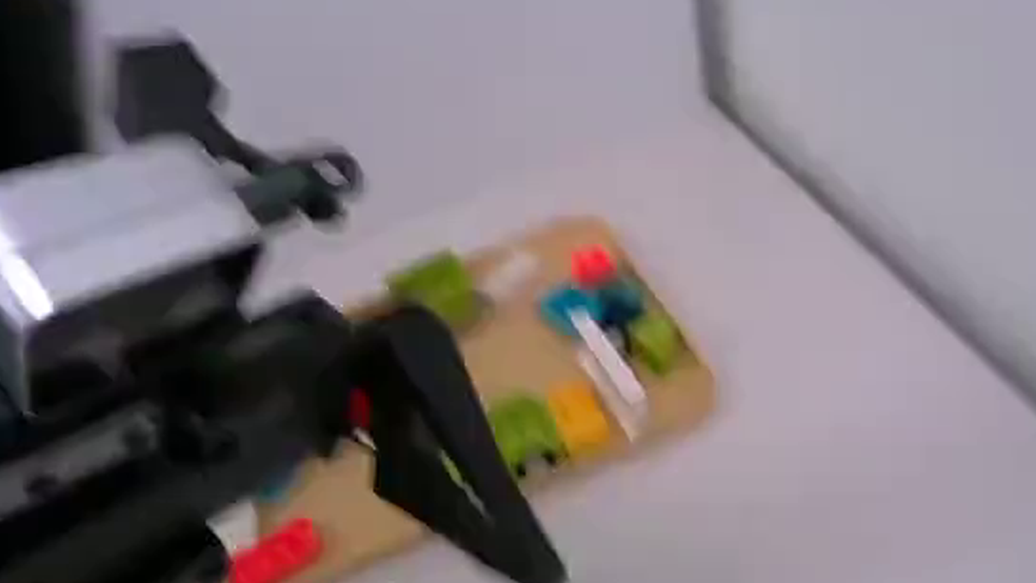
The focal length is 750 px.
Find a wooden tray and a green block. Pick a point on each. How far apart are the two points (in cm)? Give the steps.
Wooden tray: at (511, 351), depth ~ 60.8 cm
Green block: at (438, 282), depth ~ 63.7 cm
Gap across the image ~ 8.6 cm
Depth gap = 63.7 - 60.8 = 2.9 cm
Straight-line distance = sqrt(gap across the image**2 + depth gap**2) = sqrt(8.6**2 + 2.9**2) = 9.1 cm
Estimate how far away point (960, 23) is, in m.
0.445
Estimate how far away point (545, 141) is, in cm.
79.1
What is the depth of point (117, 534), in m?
0.172
